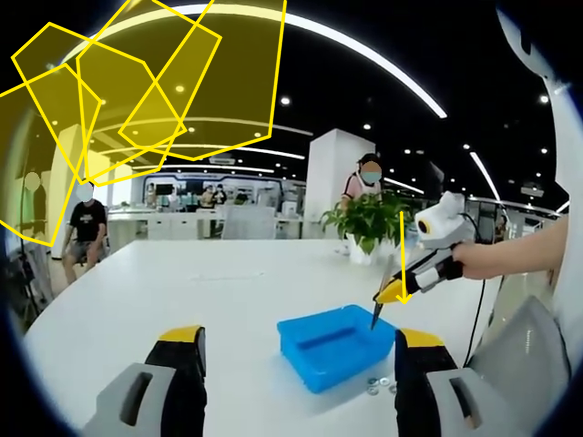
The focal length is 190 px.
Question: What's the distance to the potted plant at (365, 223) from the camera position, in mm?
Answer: ~743 millimetres

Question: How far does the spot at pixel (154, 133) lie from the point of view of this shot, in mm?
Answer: ~2813 millimetres

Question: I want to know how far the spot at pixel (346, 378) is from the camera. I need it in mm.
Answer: ~214 millimetres

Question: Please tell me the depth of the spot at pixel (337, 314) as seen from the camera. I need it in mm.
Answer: ~330 millimetres

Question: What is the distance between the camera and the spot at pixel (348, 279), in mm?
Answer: ~627 millimetres

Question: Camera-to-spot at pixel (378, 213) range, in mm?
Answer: ~716 millimetres

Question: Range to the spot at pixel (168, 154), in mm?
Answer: ~4054 millimetres

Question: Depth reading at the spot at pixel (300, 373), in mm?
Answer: ~217 millimetres

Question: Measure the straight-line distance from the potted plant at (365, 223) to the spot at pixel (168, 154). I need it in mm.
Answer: ~5657 millimetres

